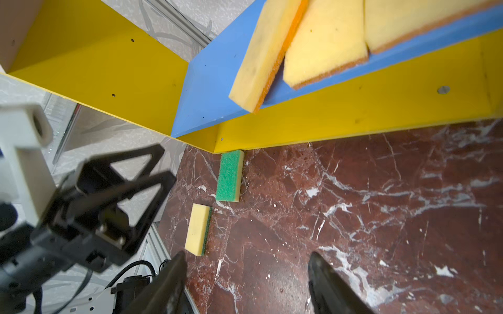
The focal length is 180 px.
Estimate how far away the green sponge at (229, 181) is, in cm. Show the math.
Physical size ≈ 11.6 cm
Endpoints: (227, 201), (233, 151)
Size in the image = sqrt((233 - 227)^2 + (201 - 151)^2) = 50 px
Distance from the camera = focal length * physical size / size in the image = 180 * 11.6 / 50 = 41.8 cm
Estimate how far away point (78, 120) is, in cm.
54.7
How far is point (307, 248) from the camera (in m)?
0.279
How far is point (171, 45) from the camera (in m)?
0.662
